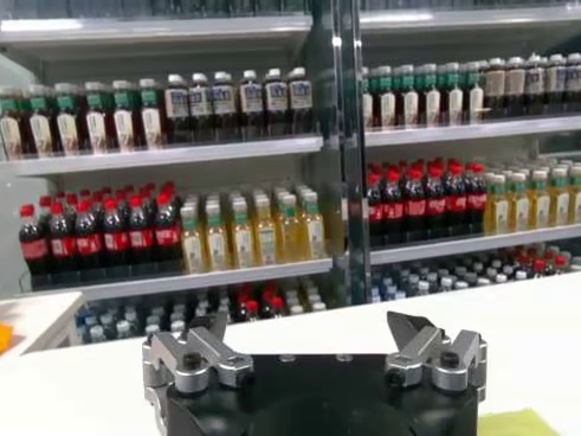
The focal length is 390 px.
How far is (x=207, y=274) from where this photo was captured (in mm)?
1109

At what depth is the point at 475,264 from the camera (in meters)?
1.44

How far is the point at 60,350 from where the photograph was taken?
57.5cm

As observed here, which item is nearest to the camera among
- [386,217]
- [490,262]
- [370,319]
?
[370,319]

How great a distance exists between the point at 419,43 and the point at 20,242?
1391 mm

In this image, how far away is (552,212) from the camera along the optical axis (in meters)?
1.30

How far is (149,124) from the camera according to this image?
106.0cm

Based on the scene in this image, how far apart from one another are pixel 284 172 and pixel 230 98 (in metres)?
0.41

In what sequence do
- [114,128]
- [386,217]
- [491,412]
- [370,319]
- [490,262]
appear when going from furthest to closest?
1. [490,262]
2. [386,217]
3. [114,128]
4. [370,319]
5. [491,412]

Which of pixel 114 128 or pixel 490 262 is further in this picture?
pixel 490 262

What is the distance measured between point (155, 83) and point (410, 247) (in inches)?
34.59

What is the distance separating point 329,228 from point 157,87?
0.62 metres

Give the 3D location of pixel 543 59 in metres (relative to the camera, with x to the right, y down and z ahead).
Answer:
(0.798, -0.497, 1.240)

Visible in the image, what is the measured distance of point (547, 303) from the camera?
2.033 ft

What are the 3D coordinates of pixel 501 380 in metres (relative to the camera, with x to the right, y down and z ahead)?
(0.240, 0.186, 0.443)

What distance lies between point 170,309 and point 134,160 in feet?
1.65

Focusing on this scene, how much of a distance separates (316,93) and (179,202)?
53.6cm

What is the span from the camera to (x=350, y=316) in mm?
621

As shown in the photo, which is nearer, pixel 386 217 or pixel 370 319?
pixel 370 319

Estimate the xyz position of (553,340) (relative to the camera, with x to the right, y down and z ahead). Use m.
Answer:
(0.349, 0.162, 0.517)

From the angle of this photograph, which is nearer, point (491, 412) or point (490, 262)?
point (491, 412)

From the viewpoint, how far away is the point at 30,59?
3.824ft

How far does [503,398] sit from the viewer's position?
413 mm
